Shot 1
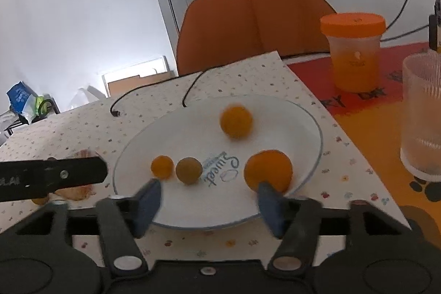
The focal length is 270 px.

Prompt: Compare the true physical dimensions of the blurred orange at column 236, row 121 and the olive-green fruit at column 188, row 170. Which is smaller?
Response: The olive-green fruit.

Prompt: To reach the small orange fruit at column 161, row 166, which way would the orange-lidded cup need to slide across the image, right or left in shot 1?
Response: Left.

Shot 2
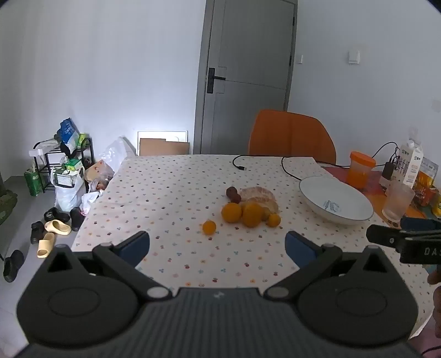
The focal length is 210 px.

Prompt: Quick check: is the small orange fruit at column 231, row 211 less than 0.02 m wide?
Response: No.

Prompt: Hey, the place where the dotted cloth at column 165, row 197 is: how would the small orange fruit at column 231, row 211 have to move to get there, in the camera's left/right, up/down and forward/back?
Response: Left 0.140 m, then up 0.022 m, then forward 0.069 m.

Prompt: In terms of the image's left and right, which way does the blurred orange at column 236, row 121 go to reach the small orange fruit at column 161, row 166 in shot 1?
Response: Left.

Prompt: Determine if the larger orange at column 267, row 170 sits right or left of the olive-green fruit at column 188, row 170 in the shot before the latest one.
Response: Right.

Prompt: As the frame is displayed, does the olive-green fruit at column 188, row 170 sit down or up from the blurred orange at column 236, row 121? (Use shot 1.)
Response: Down.

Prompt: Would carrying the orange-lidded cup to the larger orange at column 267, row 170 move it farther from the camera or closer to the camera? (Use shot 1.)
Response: Closer.

